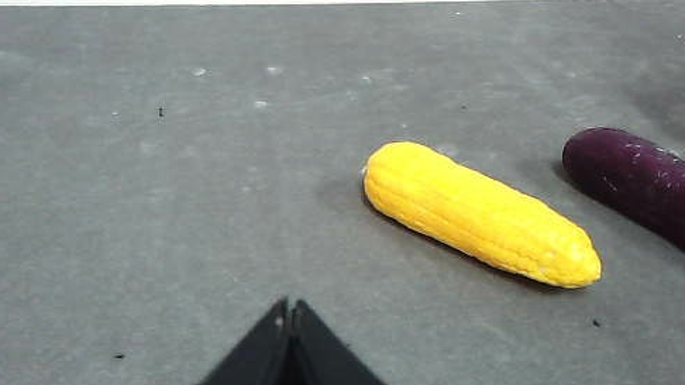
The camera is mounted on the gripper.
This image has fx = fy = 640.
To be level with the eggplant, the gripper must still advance 22.1 cm.
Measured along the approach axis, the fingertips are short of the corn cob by 18.5 cm.
